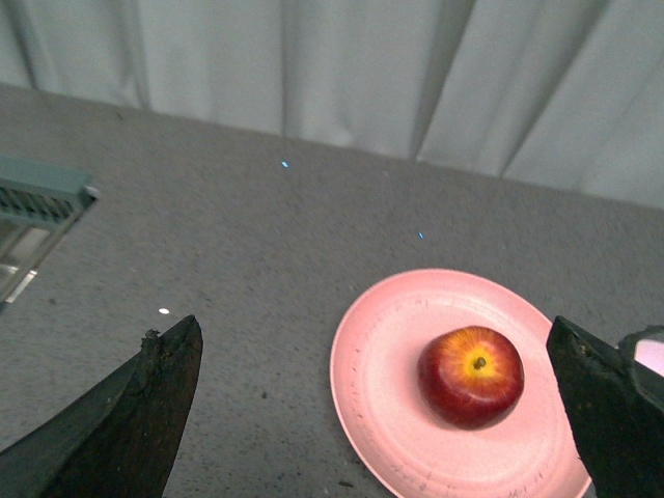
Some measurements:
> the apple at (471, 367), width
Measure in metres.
Best guess: 0.078 m.
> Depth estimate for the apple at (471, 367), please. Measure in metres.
Approximately 0.305 m.
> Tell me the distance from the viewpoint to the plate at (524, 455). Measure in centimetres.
Around 33.2 cm.
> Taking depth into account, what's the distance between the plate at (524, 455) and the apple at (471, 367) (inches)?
Approximately 3.9 in.
